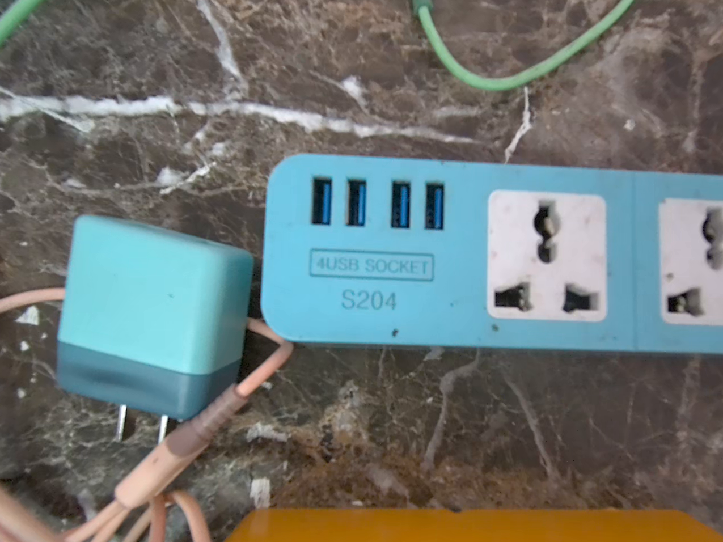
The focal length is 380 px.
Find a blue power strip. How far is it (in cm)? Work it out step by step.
Position in the image: (533, 256)
Edges: (538, 347), (548, 167)
Size in the image = sqrt((548 - 538)**2 + (347 - 167)**2) = 180 px
True size ~ 4.8 cm
Depth = focal length * true size / size in the image = 380 * 4.8 / 180 = 10.1 cm
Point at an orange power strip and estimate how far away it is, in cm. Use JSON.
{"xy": [522, 539], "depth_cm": 11.0}
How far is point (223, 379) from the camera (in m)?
0.11
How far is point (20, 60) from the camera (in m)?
0.13
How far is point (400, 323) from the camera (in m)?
0.10
